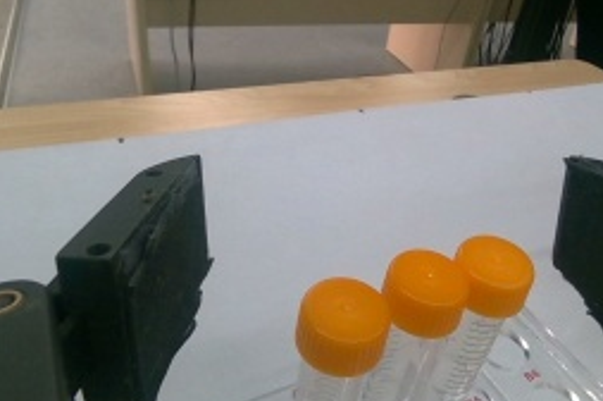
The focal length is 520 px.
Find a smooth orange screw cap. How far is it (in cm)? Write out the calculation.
Pixel: (425, 287)
Edge pixels: (384, 280), (464, 306)
Size in the image = √((464 - 384)² + (306 - 280)²) = 84 px
Actual size ≈ 2.0 cm
Distance from the camera = focal length × actual size / size in the image = 520 × 2.0 / 84 = 12.4 cm
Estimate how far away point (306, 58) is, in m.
2.24
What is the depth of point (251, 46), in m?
2.28
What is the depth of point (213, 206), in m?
0.33
